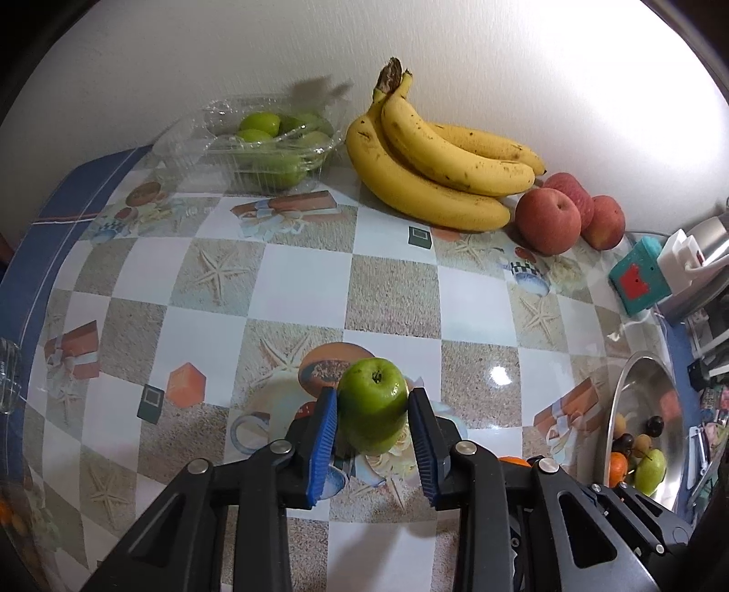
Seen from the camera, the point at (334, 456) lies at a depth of 151mm.
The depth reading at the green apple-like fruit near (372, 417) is 117mm.
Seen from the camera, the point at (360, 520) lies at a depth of 135mm.
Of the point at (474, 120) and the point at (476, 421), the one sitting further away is the point at (474, 120).
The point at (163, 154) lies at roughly 178mm from the camera.
